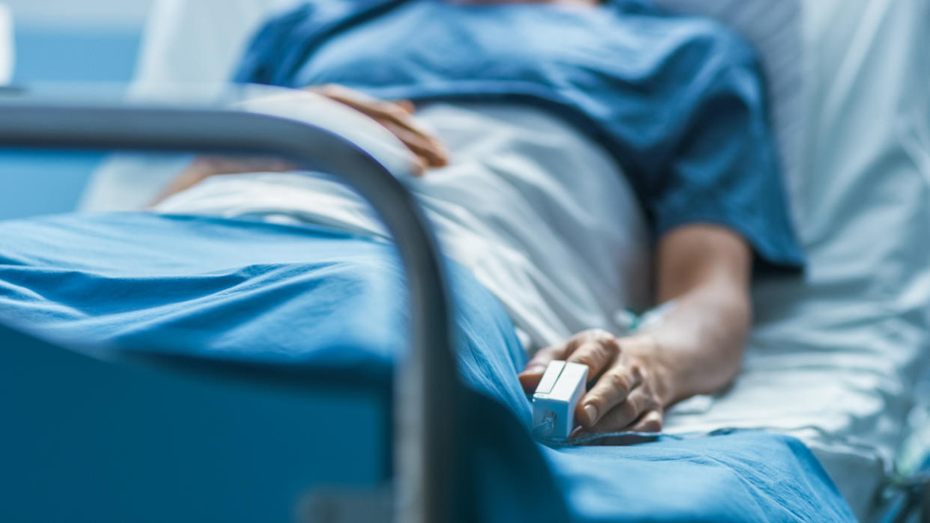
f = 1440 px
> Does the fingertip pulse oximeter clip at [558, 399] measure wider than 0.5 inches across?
Yes.
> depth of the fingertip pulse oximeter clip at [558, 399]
934 millimeters.
